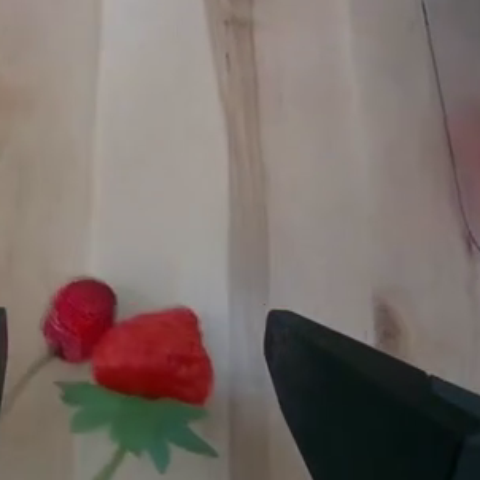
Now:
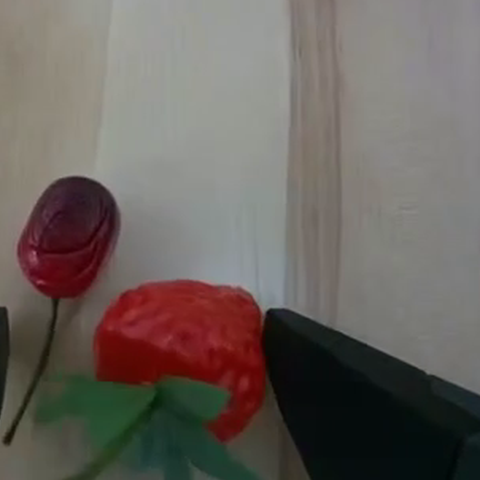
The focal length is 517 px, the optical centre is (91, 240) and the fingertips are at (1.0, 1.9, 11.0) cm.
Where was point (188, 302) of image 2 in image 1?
[157, 328]
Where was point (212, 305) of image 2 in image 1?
[173, 328]
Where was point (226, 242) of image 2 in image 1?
[184, 295]
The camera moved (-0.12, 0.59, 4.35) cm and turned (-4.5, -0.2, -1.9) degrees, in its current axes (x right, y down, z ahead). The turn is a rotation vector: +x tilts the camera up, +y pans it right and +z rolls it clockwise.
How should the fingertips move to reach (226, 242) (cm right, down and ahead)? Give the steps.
Match in image 1: (184, 295)
Lens distortion: small
Corrected for the turn = (184, 295) rotated by (4.5, 0.2, 1.9) degrees = (184, 257)
Shift in x = 184 - 226 = -42 px
Pixels from centre = 184 - 91 = 93 px
Depth = (focal length × move right - pixels from centre × move ahead) / shift = (517 × (-0.12) - 93 × 4.35) / (-42) = (-62.04 - 404.55) / (-42) = -466.59 / (-42) = 11.1 cm
Right of the camera = (x - centre x) × depth / focal length = (226 - 91) × 11.1 / 517 = 2.9 cm
Down from the camera = (y - centre y) × depth / focal length = (242 - 240) × 11.1 / 517 = 0.0 cm
Offset = (right, down, depth) - fingertips = (2.9, 0.0, 11.1) - (1.0, 1.9, 11.0) = (1.9, -1.9, 0.1) cm
Between the fingers? maybe
